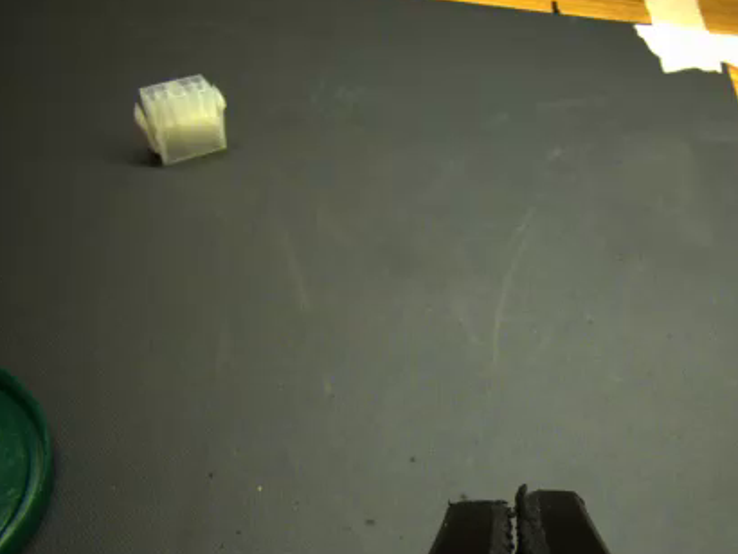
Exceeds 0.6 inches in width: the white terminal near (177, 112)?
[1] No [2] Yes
[2]
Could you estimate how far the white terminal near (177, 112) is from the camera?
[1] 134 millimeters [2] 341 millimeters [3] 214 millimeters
[2]
